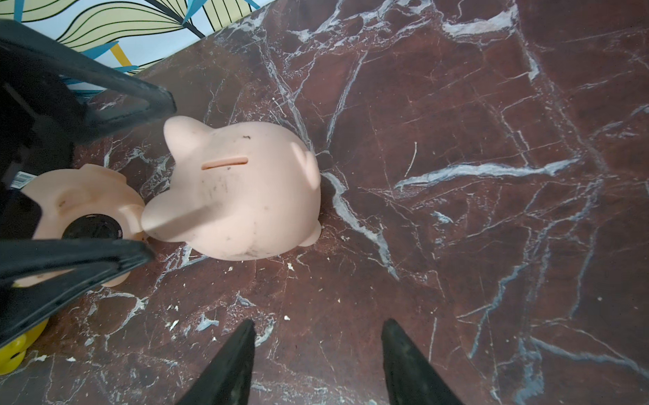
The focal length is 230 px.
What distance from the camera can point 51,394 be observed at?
0.248 m

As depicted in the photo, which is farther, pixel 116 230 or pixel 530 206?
pixel 116 230

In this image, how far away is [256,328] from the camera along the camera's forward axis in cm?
20.9

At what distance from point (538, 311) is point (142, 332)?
0.349 meters

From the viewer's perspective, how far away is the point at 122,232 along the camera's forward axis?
234mm

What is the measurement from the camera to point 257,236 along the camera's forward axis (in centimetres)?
14.9

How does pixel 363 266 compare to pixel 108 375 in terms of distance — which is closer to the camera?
pixel 363 266

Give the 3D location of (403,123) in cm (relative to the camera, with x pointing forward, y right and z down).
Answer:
(23.0, 7.7, -7.2)

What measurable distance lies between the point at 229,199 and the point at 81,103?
11.7cm

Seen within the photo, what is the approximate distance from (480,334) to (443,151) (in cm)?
13.5

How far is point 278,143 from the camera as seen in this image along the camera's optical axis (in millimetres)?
152

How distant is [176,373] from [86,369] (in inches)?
4.85

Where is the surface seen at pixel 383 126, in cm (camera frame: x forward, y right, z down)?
(23.5, 5.8, -7.1)

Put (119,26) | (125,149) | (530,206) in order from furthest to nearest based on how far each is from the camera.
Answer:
(119,26), (125,149), (530,206)

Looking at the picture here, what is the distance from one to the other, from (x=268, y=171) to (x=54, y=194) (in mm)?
201

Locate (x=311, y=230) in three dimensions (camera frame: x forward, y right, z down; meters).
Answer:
(0.184, -0.010, 0.020)

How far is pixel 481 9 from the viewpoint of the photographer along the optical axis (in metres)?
0.244

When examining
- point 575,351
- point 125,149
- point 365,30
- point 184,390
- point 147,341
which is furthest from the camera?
point 125,149

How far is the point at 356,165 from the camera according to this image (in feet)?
0.755

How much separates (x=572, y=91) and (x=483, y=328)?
193mm

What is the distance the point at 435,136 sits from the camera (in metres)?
0.217

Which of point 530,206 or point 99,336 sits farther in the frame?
point 99,336

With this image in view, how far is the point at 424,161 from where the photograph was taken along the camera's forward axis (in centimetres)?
21.3
